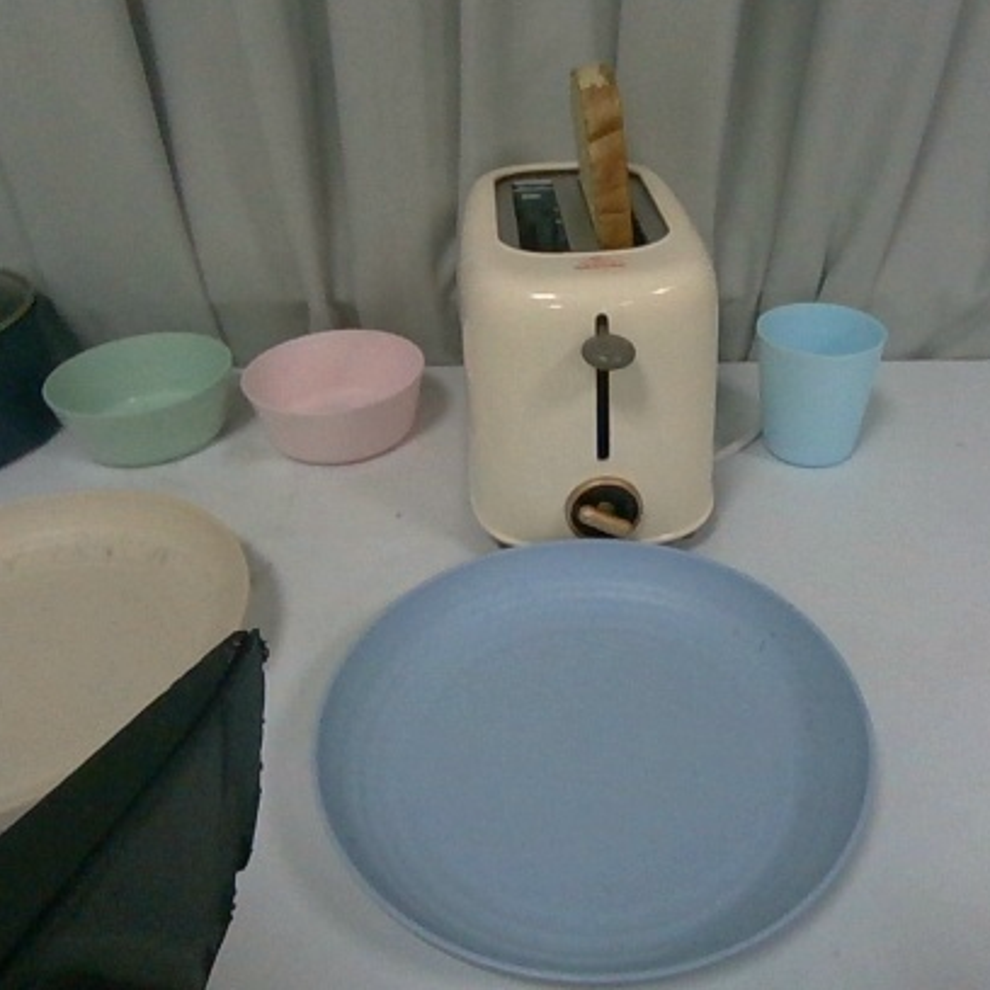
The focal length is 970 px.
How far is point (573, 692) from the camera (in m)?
0.44
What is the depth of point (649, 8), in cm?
57.0
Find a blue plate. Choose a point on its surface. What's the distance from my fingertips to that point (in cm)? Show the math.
Where the fingertips would meet: pixel (618, 636), depth ≈ 10.0 cm
Blue plate: pixel (593, 755), depth ≈ 40.7 cm
Ahead = object depth - fingertip depth = 40.7 - 10.0 = 30.7 cm
Right of the fingertips ≈ 1.4 cm
Down from the fingertips ≈ 11.9 cm
Straight-line distance = sqrt(ahead^2 + right^2 + down^2) = sqrt(30.7^2 + 1.4^2 + 11.9^2) = 33.0 cm
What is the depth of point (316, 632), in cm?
48.9
